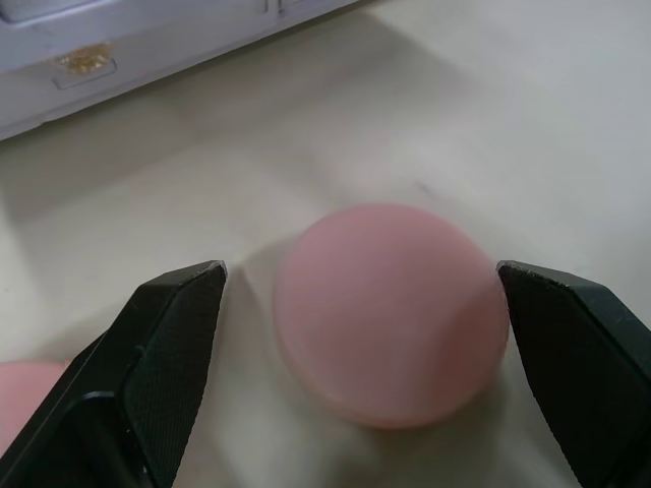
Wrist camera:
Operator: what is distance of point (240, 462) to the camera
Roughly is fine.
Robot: 9cm
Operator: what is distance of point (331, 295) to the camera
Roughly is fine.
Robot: 9cm
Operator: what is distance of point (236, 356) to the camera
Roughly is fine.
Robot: 10cm
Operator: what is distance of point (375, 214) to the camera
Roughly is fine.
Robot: 10cm
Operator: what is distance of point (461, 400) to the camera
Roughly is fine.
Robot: 8cm
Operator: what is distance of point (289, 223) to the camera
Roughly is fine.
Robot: 13cm
